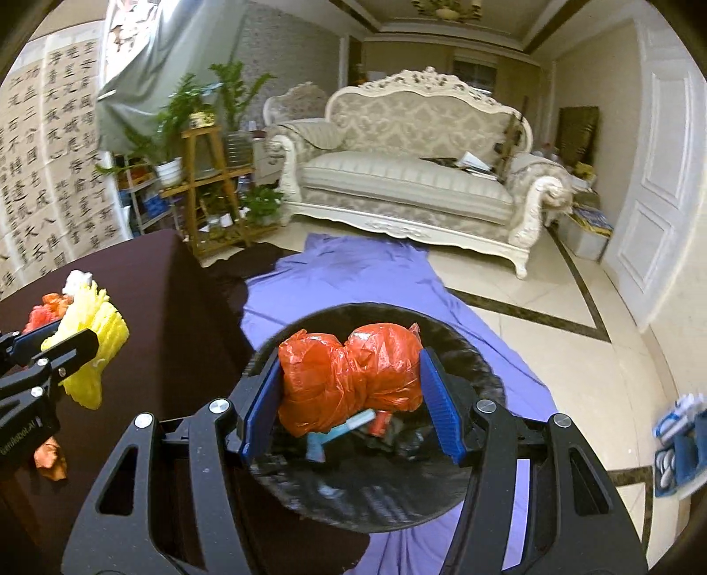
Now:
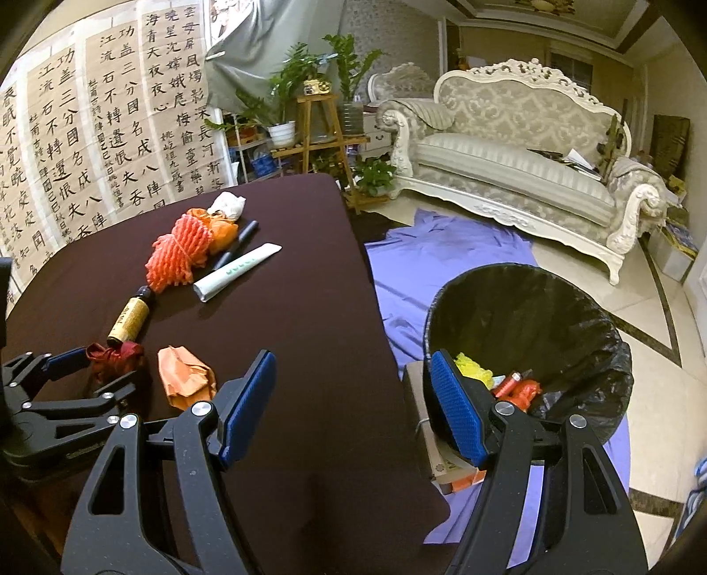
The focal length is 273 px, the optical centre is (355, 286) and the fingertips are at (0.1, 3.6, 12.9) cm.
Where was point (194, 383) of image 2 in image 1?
[50, 459]
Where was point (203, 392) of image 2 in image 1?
[56, 465]
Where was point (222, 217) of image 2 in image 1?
[68, 300]
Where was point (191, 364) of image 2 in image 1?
[47, 444]
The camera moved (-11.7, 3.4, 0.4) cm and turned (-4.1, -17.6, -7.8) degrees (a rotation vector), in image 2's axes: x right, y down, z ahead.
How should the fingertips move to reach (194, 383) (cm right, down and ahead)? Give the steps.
Match in image 1: (50, 459)
Lens distortion: too large to triangulate
Depth: about 13.4 cm
Right of the camera: about -9.6 cm
Down from the camera: about 5.8 cm
Offset = (right, down, depth) - fingertips = (-9.6, 5.8, 13.4) - (0.1, 3.6, 12.9) = (-9.7, 2.2, 0.5) cm
Between the fingers? no
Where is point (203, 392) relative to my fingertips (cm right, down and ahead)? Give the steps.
Match in image 1: (56, 465)
Lens distortion: too large to triangulate
Depth: about 13.5 cm
Right of the camera: about -9.0 cm
Down from the camera: about 6.3 cm
Offset = (right, down, depth) - fingertips = (-9.0, 6.3, 13.5) - (0.1, 3.6, 12.9) = (-9.1, 2.7, 0.6) cm
Between the fingers? no
